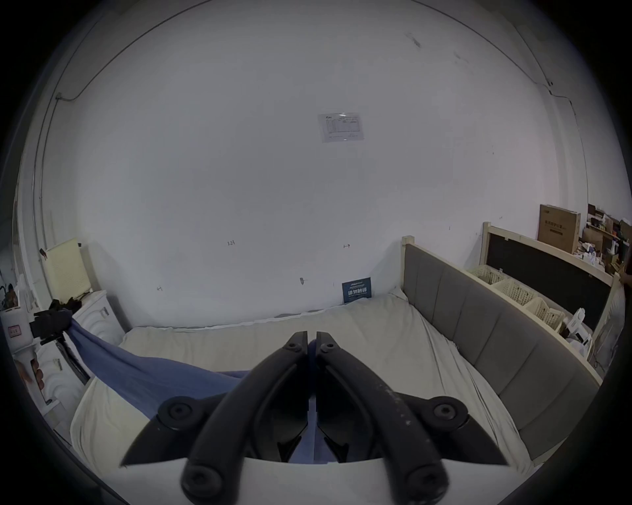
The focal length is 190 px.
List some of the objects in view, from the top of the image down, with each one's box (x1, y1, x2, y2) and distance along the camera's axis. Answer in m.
white paper sheet: [318, 112, 364, 142]; 0.813 m
dark teal sign: [342, 277, 371, 303]; 1.086 m

